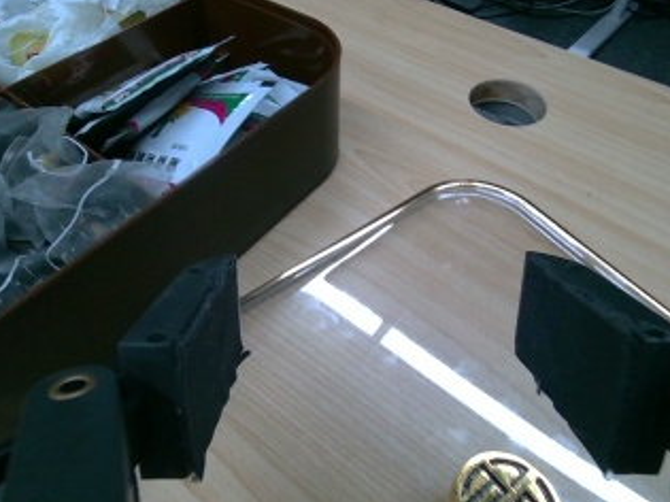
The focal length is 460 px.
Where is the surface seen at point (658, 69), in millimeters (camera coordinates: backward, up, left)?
(-1450, 579, -1029)

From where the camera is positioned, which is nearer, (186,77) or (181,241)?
(181,241)

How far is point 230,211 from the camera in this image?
201 millimetres

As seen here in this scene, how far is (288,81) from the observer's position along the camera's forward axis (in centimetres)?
26.0

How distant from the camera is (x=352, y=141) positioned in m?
0.278

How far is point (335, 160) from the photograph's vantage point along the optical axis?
0.256 m

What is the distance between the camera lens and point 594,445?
2.83 inches

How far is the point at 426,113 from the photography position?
294 millimetres

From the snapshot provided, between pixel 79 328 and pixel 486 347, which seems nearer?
pixel 79 328

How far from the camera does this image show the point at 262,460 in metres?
0.172

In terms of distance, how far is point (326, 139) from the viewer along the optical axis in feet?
0.775

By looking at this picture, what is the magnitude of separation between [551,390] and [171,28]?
0.930 ft

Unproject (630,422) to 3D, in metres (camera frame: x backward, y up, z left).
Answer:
(-0.066, -0.025, -0.043)

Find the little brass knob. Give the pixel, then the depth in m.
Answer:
[505, 477], 0.143 m

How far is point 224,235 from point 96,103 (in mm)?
89

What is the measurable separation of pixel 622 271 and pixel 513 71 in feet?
0.558

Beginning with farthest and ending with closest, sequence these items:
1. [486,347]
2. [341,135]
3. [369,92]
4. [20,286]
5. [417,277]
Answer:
1. [369,92]
2. [341,135]
3. [417,277]
4. [486,347]
5. [20,286]

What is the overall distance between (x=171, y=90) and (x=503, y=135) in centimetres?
19.2
